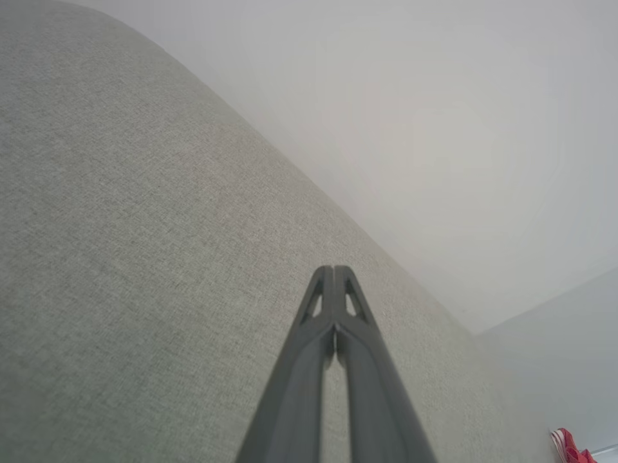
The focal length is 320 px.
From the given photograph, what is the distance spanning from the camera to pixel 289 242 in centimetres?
29.9

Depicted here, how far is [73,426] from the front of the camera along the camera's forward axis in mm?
144

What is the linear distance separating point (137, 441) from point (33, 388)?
0.167 feet

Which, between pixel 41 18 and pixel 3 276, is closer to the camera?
pixel 3 276

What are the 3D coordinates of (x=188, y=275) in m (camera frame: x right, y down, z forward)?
(-0.078, 0.029, 0.215)

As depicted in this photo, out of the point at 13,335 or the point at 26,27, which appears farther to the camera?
the point at 26,27

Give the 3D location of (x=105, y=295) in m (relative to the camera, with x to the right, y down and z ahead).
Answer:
(-0.108, 0.034, 0.178)

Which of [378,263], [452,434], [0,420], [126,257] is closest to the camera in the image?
[0,420]

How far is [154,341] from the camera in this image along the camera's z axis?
0.18 meters

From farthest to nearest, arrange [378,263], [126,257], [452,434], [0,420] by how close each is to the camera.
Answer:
1. [378,263]
2. [452,434]
3. [126,257]
4. [0,420]

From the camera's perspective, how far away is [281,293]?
10.04 inches

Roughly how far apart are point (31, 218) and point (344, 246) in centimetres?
26.0

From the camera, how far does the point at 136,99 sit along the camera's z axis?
0.29 m

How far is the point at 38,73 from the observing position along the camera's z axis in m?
0.24

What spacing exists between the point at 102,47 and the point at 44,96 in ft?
0.41

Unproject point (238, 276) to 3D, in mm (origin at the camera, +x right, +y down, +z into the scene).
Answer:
(-51, 33, 238)

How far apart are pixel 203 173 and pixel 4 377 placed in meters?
0.19

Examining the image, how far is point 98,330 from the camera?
0.550 feet

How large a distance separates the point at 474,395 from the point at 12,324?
396mm

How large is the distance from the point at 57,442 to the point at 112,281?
0.251 ft

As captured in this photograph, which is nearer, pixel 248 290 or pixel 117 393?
pixel 117 393

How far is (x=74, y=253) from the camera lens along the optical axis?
180mm

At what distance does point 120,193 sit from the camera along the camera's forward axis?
21.8 cm
